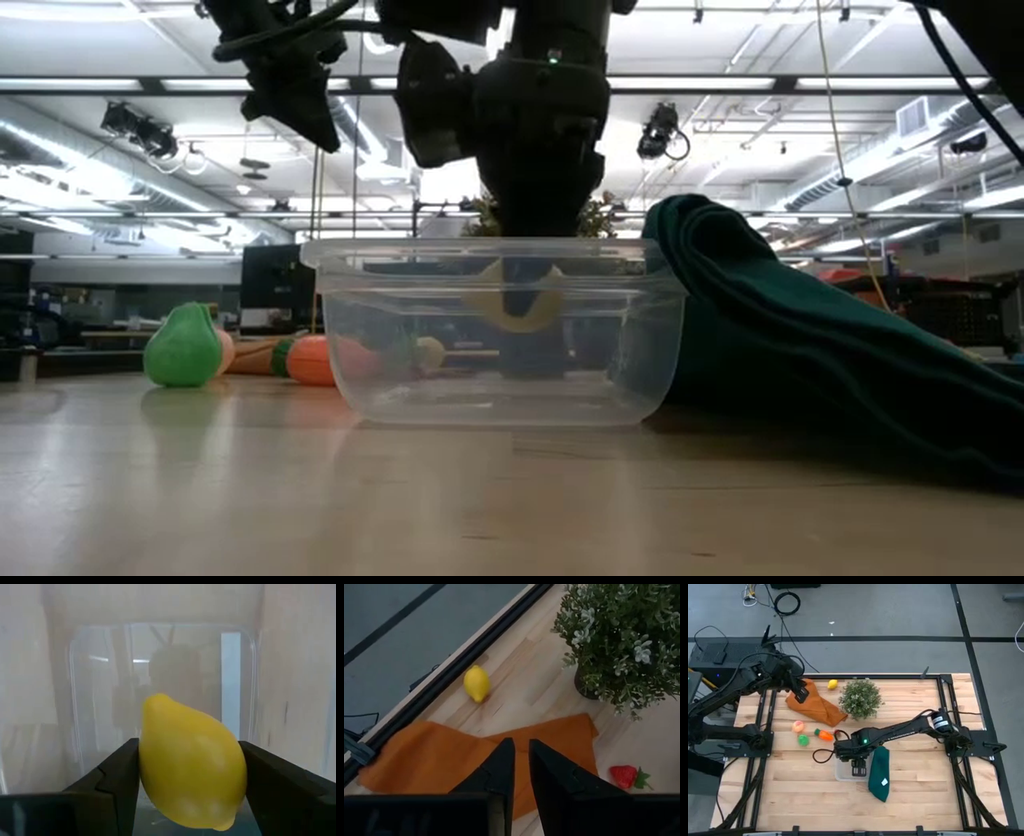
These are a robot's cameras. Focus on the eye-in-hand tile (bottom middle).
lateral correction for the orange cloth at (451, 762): left
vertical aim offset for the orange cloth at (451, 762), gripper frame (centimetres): down by 12.1
